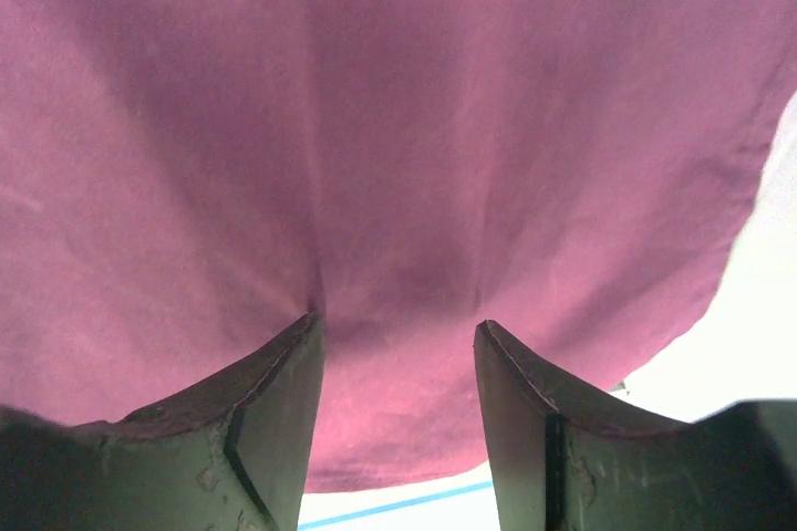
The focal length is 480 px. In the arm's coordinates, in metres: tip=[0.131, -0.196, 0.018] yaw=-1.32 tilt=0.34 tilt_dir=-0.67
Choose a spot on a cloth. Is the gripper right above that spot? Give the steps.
Cloth: pixel (424, 166)
Where the gripper would land: (389, 309)
Error right in the picture ≈ 0.011 m
Error up in the picture ≈ 0.050 m
Picture right, in the arm's axes = (cos(yaw), sin(yaw)) = (cos(-1.32), sin(-1.32)) = (0.248, -0.969)
Picture up, in the arm's axes = (-sin(yaw), cos(yaw)) = (0.969, 0.248)
Move = error right · picture right + error up · picture up = 0.011 · (0.248, -0.969) + 0.050 · (0.969, 0.248) = (0.051, 0.002) m
Goal = tip + move = (0.131, -0.196) + (0.051, 0.002) = (0.182, -0.194) m
Distance to move = √(0.051² + 0.002²) = 0.051 m
Lined up (within 0.02 m)? 0.051 ≥ 0.02, so no
